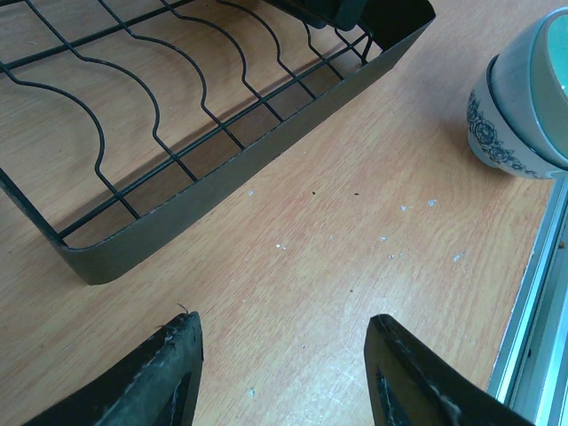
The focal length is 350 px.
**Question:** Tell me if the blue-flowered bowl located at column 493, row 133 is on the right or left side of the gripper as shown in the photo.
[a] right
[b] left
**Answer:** [a] right

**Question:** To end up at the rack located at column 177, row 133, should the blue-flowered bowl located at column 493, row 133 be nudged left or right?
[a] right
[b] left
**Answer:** [b] left

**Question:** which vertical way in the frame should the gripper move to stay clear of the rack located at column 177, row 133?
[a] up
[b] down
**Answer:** [b] down

